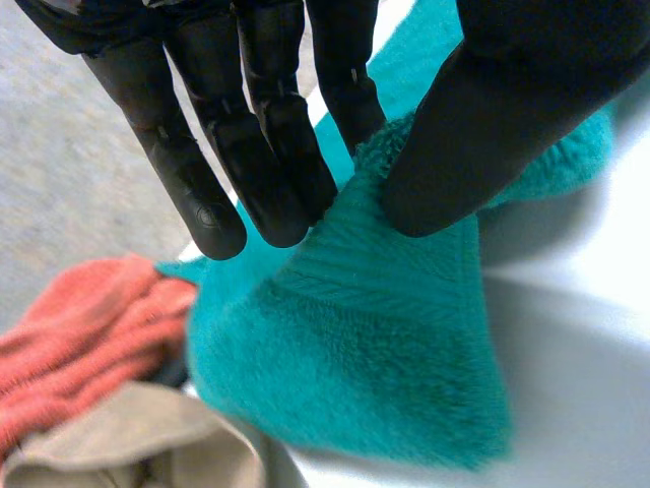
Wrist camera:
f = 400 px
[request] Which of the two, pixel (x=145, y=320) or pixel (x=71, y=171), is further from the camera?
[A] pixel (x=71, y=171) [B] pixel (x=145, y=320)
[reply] [A] pixel (x=71, y=171)
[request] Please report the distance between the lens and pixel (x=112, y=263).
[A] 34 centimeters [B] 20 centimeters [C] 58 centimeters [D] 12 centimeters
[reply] [A] 34 centimeters
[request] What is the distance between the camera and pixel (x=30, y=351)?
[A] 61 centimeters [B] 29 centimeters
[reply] [B] 29 centimeters
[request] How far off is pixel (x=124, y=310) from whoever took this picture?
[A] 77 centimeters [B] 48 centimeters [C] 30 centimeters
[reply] [C] 30 centimeters
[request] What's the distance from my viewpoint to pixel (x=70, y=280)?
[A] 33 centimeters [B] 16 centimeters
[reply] [A] 33 centimeters
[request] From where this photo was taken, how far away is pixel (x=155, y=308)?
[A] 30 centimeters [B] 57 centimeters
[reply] [A] 30 centimeters
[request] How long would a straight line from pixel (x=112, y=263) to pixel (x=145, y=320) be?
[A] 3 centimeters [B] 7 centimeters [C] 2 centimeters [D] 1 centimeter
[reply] [B] 7 centimeters
